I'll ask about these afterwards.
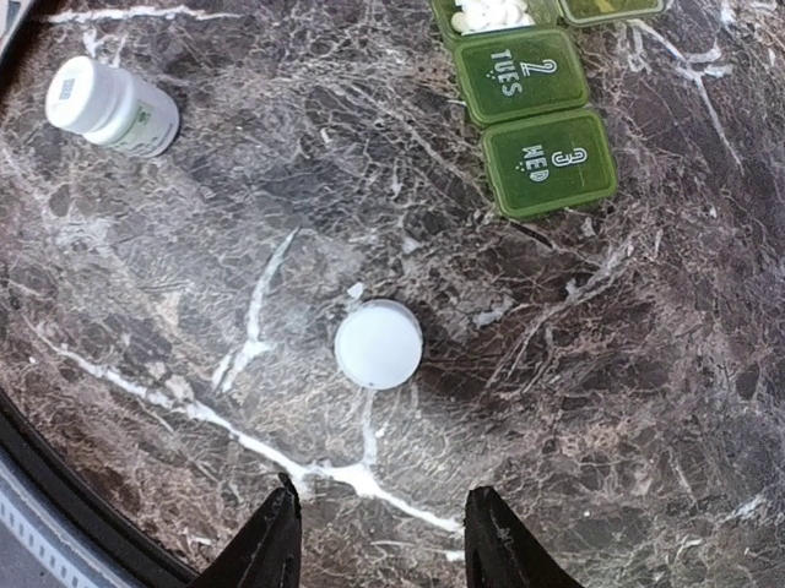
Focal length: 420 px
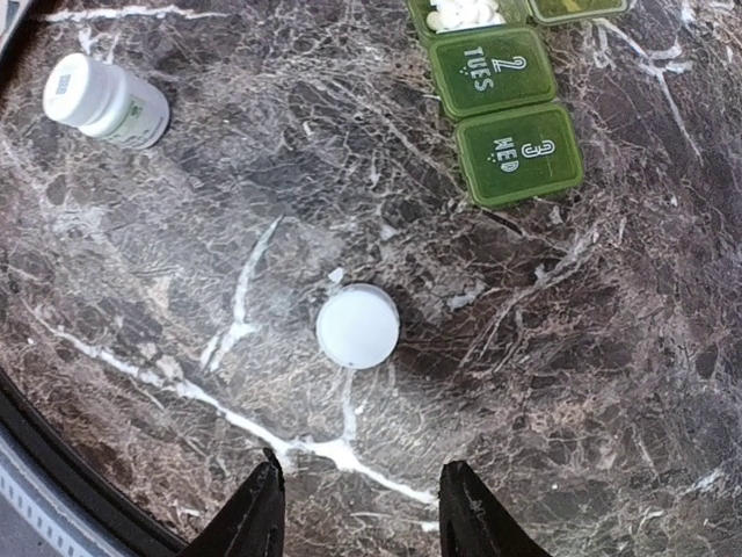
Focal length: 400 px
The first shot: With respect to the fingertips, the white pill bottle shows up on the left side of the frame.
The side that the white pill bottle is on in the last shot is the left.
